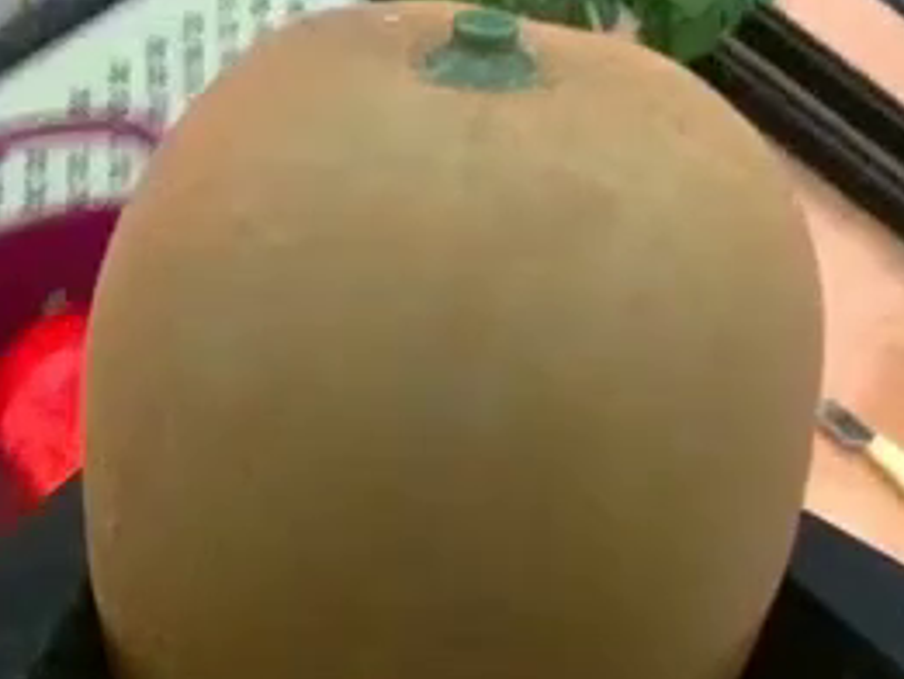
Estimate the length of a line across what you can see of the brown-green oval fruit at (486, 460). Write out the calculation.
Physical size ≈ 4.6 cm
Edges: (86, 403), (800, 505)
Apparent size = √((800 - 86)² + (505 - 403)²) = 721 px
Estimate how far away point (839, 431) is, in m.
0.530
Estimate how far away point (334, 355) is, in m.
0.064
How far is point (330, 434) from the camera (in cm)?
6.4
